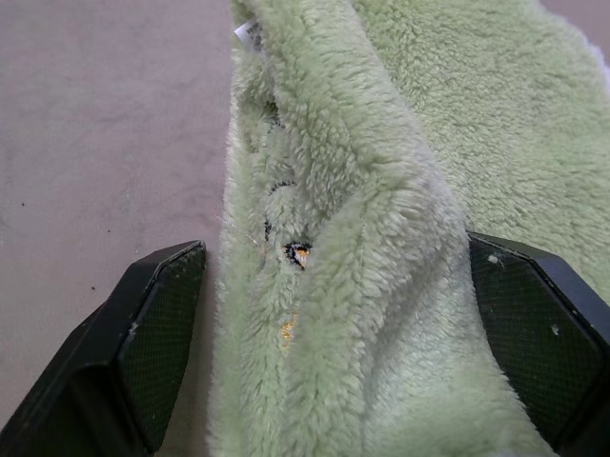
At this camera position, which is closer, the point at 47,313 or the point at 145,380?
the point at 145,380

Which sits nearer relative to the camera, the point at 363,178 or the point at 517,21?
the point at 363,178

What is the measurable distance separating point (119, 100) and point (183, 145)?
0.030m

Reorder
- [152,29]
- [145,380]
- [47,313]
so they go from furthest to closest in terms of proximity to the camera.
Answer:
1. [152,29]
2. [47,313]
3. [145,380]

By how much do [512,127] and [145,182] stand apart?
11.0cm

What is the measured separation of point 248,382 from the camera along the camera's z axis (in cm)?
8.0

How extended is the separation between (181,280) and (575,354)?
0.243ft

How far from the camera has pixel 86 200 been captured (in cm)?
11.5

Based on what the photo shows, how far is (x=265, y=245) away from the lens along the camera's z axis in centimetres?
9.2

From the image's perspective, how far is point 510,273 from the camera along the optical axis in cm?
7.7

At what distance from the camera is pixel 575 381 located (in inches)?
2.44

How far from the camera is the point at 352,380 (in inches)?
2.66

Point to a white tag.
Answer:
(246, 31)

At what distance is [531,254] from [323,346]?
45 millimetres

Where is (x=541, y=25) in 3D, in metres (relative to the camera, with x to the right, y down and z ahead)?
(0.071, -0.060, 0.110)

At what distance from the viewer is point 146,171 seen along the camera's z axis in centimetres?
11.9

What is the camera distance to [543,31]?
0.357 ft

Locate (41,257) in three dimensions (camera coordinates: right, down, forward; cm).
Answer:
(-7.5, 0.8, 10.7)
